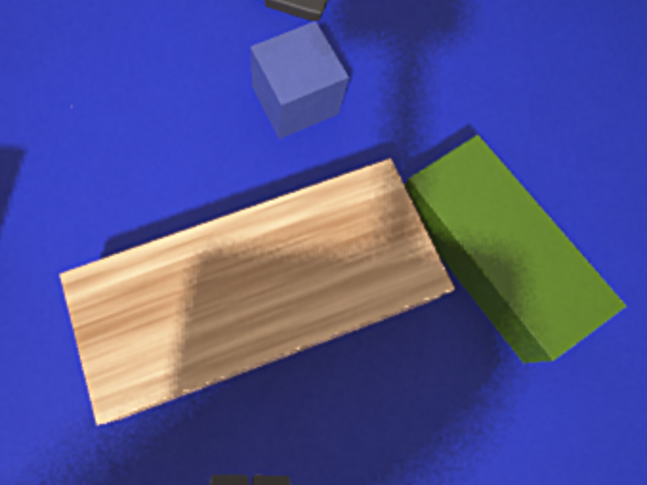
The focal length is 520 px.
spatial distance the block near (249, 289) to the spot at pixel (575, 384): 14.5 cm
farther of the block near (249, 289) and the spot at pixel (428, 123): the spot at pixel (428, 123)
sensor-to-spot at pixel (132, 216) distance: 23.3 cm
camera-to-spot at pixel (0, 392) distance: 20.7 cm
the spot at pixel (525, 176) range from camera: 26.1 cm
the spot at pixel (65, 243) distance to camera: 22.6 cm
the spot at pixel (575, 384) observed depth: 23.8 cm
